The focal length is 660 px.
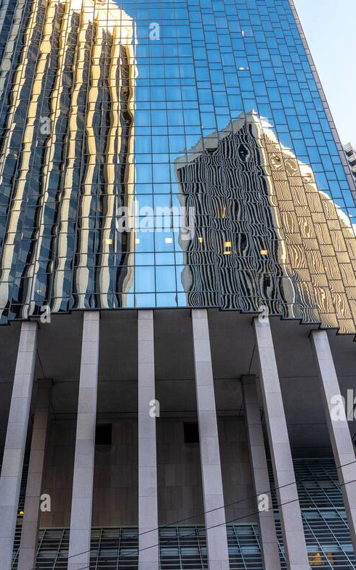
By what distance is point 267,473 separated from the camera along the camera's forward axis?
42425 mm

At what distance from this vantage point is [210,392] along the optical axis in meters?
36.9

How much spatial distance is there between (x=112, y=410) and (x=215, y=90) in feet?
82.6

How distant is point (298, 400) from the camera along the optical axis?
47514 millimetres

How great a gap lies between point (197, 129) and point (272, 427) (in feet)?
71.9

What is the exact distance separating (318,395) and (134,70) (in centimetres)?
2771

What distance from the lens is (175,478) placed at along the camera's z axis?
157 ft

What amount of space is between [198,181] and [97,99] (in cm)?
1064

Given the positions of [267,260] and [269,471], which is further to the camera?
[269,471]

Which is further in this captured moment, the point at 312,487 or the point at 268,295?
the point at 312,487

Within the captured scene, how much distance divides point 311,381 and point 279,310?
7.90 metres

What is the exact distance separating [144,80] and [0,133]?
451 inches

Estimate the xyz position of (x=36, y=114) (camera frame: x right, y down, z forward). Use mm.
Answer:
(-10457, -12683, 47684)

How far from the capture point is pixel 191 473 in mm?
48258

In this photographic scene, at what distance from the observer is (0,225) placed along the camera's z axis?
140 feet

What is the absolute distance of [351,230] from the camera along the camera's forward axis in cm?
4518

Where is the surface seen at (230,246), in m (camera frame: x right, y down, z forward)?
(3.34, -2.46, 41.82)

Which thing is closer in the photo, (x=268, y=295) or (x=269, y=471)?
(x=268, y=295)

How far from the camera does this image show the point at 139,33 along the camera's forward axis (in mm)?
51559

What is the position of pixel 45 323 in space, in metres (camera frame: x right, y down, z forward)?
(-8.00, 2.32, 39.43)

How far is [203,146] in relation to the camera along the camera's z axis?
45.9 m
